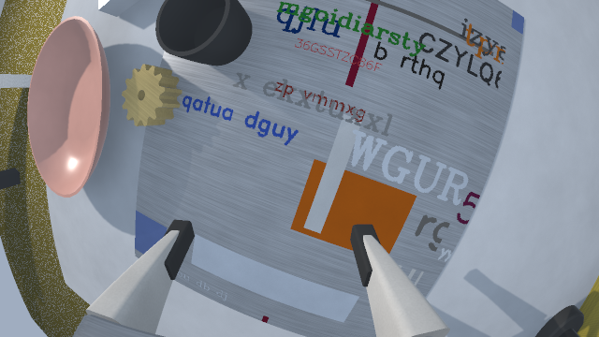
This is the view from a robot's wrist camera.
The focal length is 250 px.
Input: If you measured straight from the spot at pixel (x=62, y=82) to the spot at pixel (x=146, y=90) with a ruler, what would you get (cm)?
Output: 18
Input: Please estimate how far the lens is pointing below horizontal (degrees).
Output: 76
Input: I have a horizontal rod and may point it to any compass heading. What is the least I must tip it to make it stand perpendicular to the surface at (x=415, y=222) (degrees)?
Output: 90
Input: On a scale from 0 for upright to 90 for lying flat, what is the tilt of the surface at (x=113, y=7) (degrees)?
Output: 0
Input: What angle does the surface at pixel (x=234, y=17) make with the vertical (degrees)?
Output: 1
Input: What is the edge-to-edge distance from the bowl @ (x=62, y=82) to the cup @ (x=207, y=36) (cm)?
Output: 7
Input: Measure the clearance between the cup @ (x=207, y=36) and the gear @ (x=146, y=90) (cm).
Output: 2
